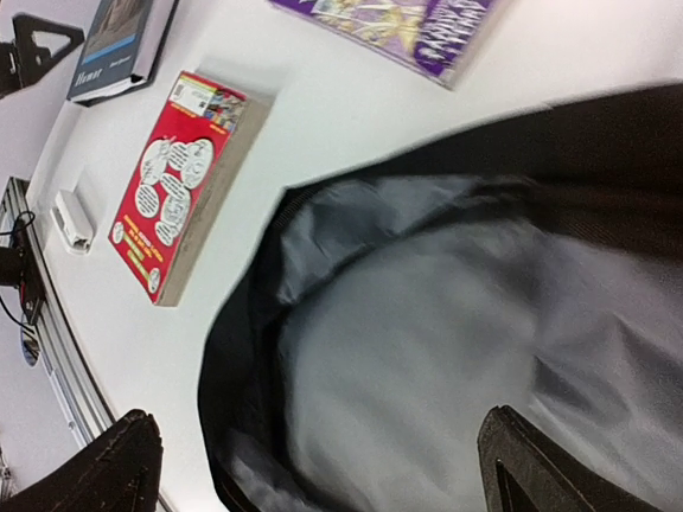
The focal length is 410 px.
<question>If the arm was aimed at the purple-covered book at (415, 1) but stopped at the red book at (206, 129), on which side of its target did it miss, left or right?</question>
<answer>left</answer>
<question>Suppose this picture is shown in an ordinary, unmirrored preview. Does the red book at (206, 129) appear on the left or right side of the purple-covered book at (415, 1)?</question>
<answer>left</answer>
